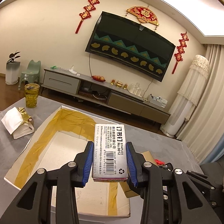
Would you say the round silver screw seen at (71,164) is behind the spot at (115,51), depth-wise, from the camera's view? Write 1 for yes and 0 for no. 0
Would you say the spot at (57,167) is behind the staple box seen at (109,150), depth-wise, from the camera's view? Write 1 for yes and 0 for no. 1
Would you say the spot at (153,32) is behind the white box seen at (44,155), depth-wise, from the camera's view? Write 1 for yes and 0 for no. 1
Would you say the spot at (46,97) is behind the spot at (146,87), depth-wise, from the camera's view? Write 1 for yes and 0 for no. 0
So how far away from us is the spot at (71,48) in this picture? 1.48 meters
